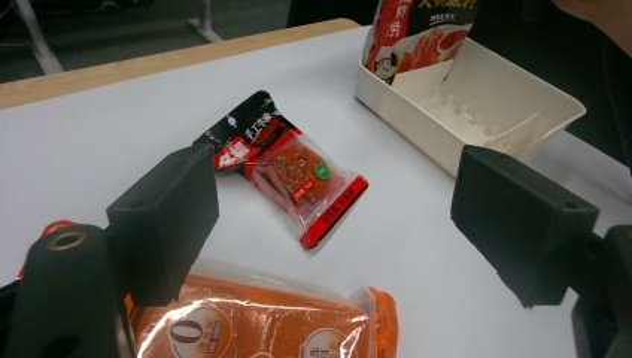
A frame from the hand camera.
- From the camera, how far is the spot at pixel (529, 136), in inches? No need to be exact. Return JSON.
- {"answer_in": 15}
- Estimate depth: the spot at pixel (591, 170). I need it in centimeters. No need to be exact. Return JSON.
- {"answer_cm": 44}
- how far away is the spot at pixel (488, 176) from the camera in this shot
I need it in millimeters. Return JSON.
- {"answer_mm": 86}
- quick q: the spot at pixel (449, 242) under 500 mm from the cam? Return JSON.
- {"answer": true}
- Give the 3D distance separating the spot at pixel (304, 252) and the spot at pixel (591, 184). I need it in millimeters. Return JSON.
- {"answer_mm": 397}
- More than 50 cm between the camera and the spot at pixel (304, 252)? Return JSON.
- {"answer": false}
